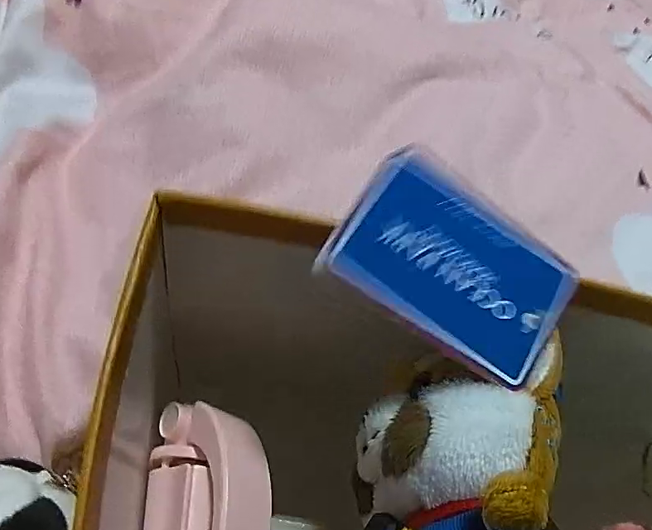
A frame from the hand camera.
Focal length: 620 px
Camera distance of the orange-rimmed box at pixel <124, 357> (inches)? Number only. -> 5.5
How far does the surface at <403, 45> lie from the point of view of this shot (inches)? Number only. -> 13.6
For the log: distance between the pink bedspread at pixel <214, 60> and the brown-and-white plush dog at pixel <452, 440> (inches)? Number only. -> 9.5
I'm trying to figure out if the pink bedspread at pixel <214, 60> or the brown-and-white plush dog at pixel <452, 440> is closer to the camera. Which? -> brown-and-white plush dog
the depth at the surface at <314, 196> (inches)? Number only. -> 11.3
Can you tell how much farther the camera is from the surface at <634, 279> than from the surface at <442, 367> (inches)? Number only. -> 6.8
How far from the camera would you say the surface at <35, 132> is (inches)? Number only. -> 10.8
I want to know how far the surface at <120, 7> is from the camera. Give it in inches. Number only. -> 12.2
